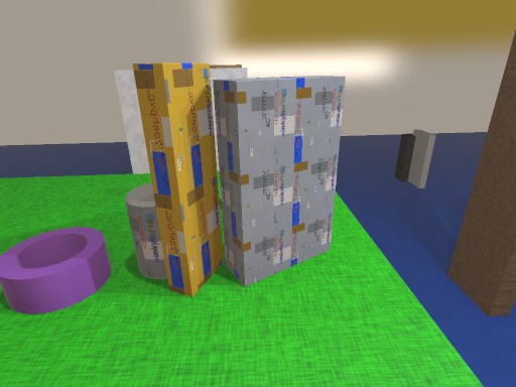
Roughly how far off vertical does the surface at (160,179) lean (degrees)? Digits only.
0
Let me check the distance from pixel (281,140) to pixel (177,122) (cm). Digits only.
11.2
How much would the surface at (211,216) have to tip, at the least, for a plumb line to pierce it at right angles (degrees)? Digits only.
90
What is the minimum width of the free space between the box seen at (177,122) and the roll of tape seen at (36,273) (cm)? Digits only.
8.8
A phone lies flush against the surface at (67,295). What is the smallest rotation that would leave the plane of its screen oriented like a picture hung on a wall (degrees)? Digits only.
0
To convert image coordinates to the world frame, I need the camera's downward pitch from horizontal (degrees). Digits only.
23
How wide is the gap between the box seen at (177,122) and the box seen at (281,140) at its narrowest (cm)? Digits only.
0.7
